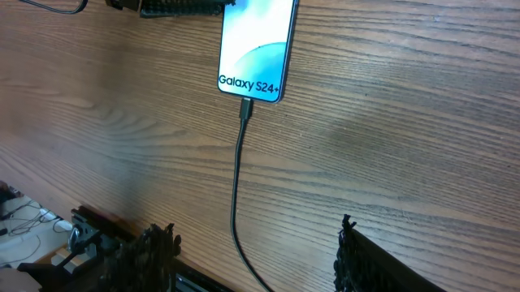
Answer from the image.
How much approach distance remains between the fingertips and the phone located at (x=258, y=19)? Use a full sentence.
The phone located at (x=258, y=19) lies ahead of the gripper tips, along the gripper axis, by 0.202 m.
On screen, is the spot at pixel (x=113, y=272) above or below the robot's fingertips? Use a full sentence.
In the image, the spot at pixel (x=113, y=272) is below the robot's fingertips.
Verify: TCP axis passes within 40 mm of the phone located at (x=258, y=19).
nope
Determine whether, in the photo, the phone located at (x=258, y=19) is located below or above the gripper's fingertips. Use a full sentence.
In the photo, the phone located at (x=258, y=19) is above the gripper's fingertips.
